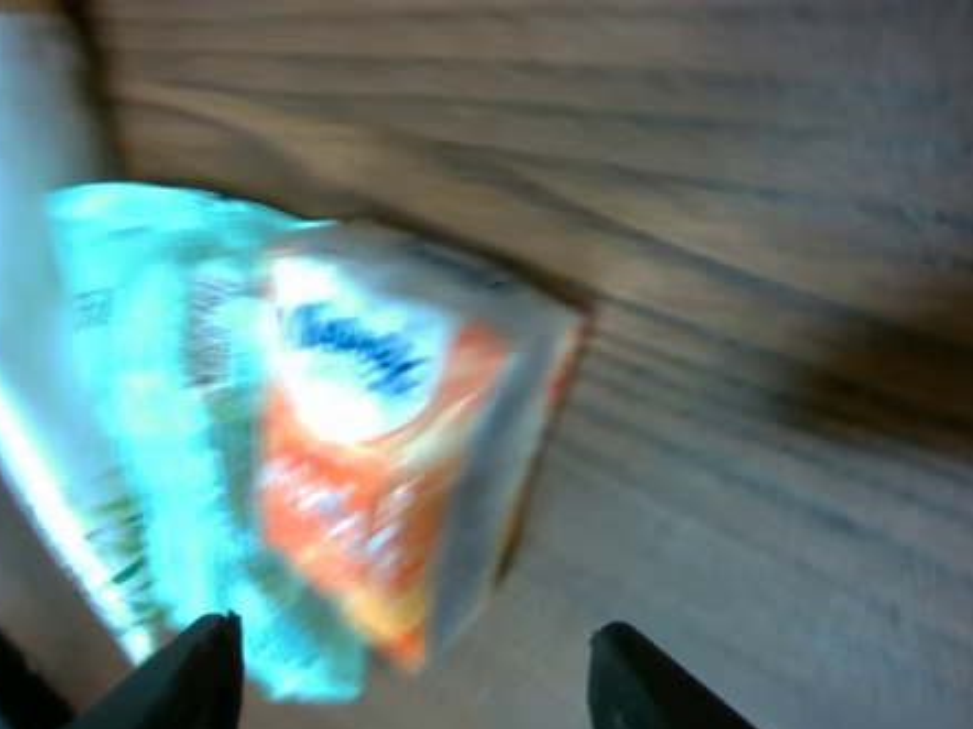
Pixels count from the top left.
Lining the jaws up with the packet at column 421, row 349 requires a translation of 0 mm right and 33 mm up.
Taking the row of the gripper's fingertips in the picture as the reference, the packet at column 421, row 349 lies above it.
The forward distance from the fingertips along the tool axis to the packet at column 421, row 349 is 28 mm.
